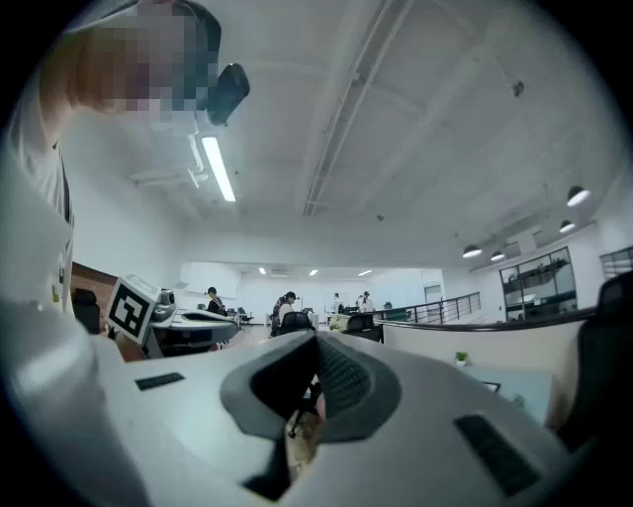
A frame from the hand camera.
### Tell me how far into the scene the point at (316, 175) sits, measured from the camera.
93.8 in.

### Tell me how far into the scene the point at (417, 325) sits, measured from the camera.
46.2 in.

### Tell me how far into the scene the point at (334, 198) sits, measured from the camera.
129.0 in.

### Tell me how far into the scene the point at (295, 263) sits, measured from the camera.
127.0 in.

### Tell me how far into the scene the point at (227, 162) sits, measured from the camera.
79.5 in.

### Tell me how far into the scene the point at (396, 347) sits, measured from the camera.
53.0 in.

